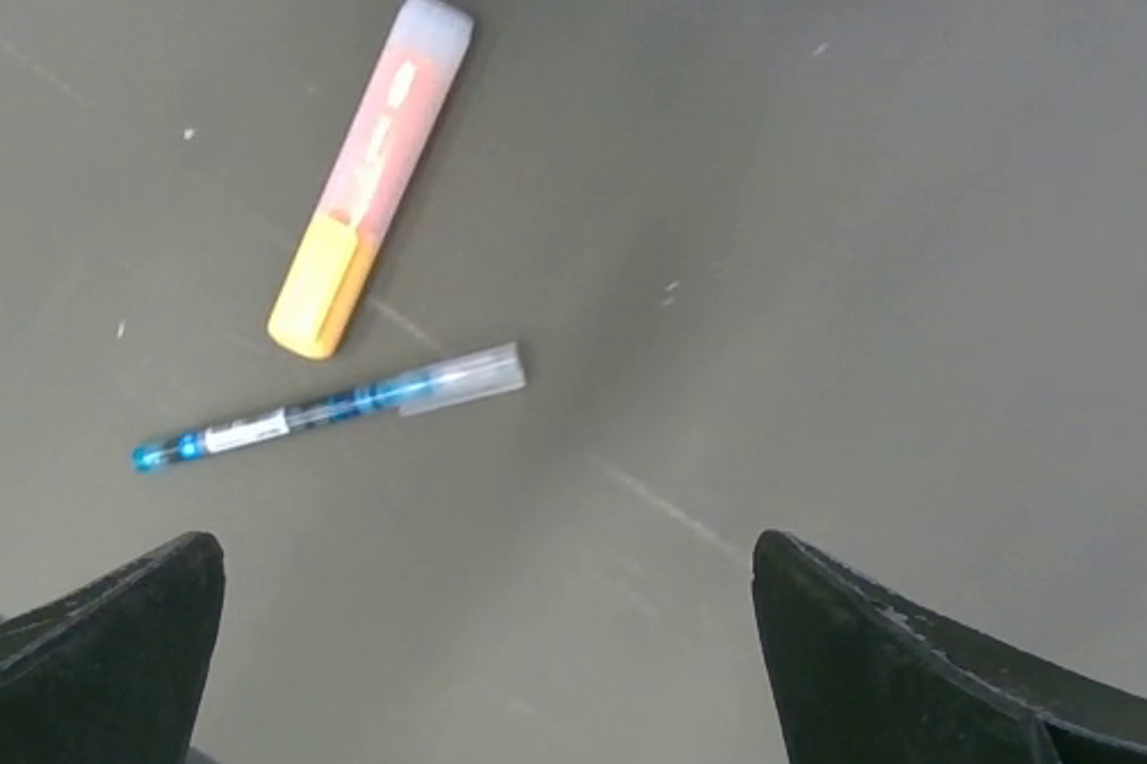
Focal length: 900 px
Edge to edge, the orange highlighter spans two centimetres.
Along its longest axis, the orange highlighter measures twelve centimetres.
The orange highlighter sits twenty-seven centimetres from the camera.
